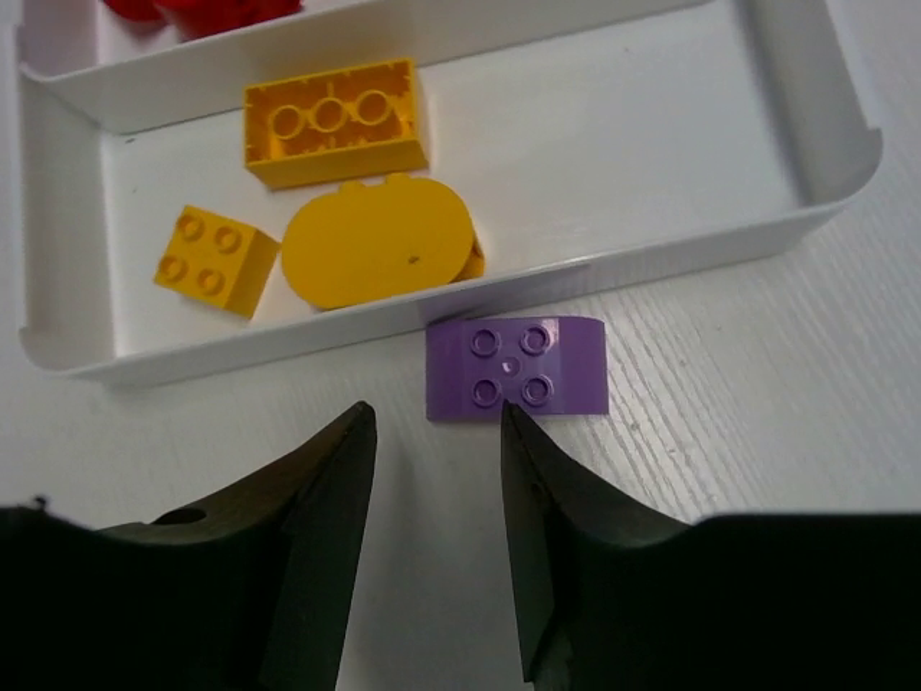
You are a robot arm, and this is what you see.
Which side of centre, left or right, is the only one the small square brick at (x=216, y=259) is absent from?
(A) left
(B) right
(B) right
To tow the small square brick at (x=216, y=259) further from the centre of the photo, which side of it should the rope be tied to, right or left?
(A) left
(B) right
(A) left
